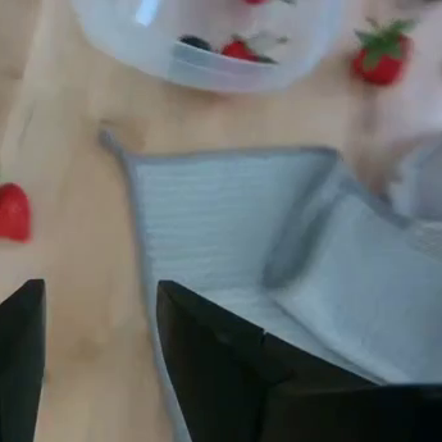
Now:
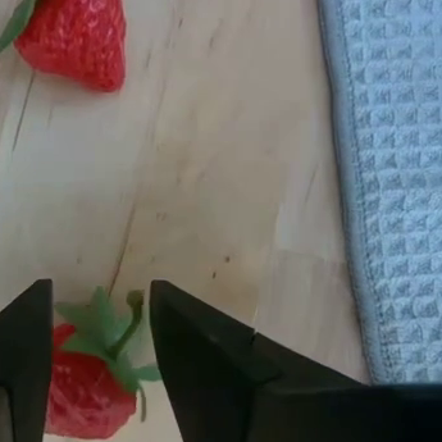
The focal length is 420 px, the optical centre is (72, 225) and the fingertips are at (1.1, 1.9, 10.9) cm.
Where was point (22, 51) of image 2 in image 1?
out of view
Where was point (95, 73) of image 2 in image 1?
[16, 235]
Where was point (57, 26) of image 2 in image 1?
out of view
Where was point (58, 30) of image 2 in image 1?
out of view
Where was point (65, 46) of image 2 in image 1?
[1, 224]
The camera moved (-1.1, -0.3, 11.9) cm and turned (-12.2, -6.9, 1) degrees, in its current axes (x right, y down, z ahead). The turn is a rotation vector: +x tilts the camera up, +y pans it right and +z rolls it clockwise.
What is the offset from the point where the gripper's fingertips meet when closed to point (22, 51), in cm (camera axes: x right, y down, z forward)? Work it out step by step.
In image 1: out of view, so can't triangulate
Depth by eye ≈ 11.2 cm
Right of the camera = (x - centre x) * depth / focal length = (22 - 72) * 11.2 / 420 = -1.3 cm
Down from the camera = (y - centre y) * depth / focal length = (51 - 225) * 11.2 / 420 = -4.6 cm
From the fingertips = (right, down, depth) - fingertips = (-1.3, -4.6, 11.2) - (1.1, 1.9, 10.9) = (-2.4, -6.5, 0.3) cm
Between the fingers? no
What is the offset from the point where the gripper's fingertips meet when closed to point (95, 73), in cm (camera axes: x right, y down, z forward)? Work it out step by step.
In image 1: (16, 235)
Lens distortion: small
Without the rotation = (16, 235) rotated by (12.2, 6.9, -1) degrees = (66, 145)
Shift in y = 145 - 73 = 72 px
Pixels from centre = 145 - 225 = -80 px
Depth = (focal length * move down - pixels from centre * move ahead) / shift = (420 * (-0.3) - (-80) * 11.9) / 72 = (-126 - (-952)) / 72 = 826 / 72 = 11.5 cm
Right of the camera = (x - centre x) * depth / focal length = (95 - 72) * 11.5 / 420 = 0.6 cm
Down from the camera = (y - centre y) * depth / focal length = (73 - 225) * 11.5 / 420 = -4.2 cm
From the fingertips = (right, down, depth) - fingertips = (0.6, -4.2, 11.5) - (1.1, 1.9, 10.9) = (-0.5, -6.1, 0.6) cm
Between the fingers? no
